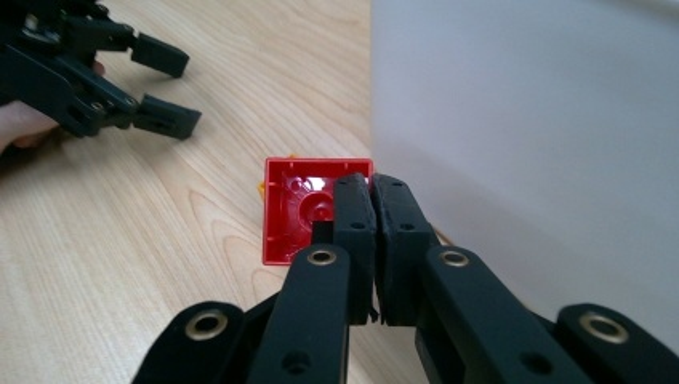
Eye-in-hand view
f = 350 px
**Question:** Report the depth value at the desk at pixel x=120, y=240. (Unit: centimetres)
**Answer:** ~20.9 centimetres

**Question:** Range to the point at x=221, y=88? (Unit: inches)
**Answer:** ~11.5 inches

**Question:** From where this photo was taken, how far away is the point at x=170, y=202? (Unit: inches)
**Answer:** ~8.8 inches

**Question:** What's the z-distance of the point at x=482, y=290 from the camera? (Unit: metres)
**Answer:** ~0.063 metres

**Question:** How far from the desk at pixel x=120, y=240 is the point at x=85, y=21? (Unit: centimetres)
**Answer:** ~15.2 centimetres

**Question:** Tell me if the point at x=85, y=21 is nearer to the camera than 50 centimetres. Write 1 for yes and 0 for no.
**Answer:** 1

